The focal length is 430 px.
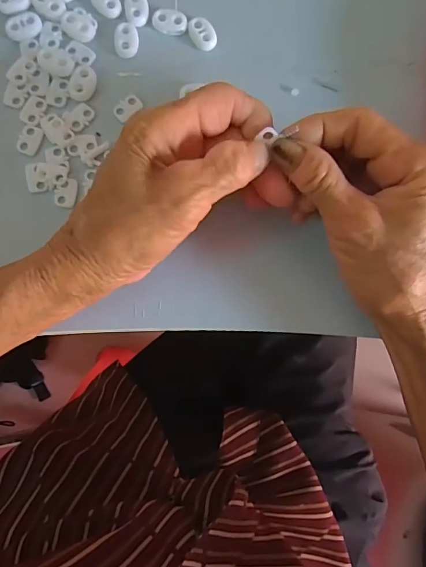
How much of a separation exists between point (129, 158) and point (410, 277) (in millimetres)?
142

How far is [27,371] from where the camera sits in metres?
0.923

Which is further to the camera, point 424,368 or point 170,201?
point 424,368

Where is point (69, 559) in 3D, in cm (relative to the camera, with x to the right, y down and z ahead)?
(-8.4, 16.2, 25.0)

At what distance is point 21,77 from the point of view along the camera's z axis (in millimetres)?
260

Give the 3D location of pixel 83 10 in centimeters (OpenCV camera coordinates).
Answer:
(-8.2, -17.2, 26.8)

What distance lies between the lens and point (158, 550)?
26.6 centimetres

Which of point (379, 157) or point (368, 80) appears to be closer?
point (379, 157)

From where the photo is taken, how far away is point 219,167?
0.195 meters

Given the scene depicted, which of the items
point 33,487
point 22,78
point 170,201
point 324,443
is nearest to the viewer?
point 170,201

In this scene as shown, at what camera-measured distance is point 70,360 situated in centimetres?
93.7

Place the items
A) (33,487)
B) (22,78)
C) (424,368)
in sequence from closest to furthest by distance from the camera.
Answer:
(424,368), (22,78), (33,487)

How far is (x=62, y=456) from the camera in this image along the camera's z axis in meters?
0.345

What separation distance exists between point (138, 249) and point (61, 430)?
246 millimetres

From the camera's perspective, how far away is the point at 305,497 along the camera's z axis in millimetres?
347

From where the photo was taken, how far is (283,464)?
13.93 inches

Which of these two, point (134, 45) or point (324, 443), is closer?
point (134, 45)

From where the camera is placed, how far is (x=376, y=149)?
207 mm

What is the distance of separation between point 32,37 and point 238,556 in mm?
356

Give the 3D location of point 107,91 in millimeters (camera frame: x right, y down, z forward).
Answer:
(-67, -121, 268)

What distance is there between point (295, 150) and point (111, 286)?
0.113m

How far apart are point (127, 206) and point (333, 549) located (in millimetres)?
325

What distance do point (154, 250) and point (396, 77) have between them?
0.210m
